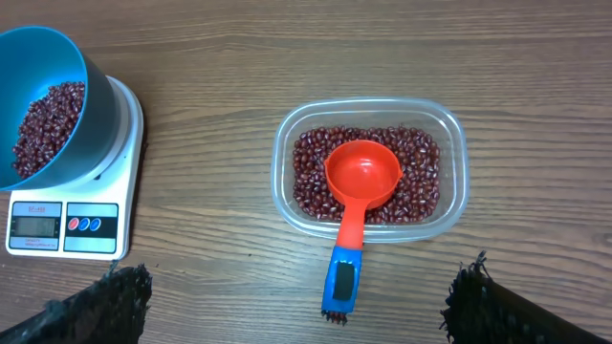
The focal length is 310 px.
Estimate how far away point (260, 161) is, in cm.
35.4
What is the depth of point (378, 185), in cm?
28.6
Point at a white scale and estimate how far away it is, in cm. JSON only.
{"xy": [69, 218], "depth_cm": 35.4}
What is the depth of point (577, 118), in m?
0.310
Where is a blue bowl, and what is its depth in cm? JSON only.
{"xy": [43, 61], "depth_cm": 34.7}
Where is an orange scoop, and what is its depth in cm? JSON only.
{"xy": [361, 163], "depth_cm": 29.7}
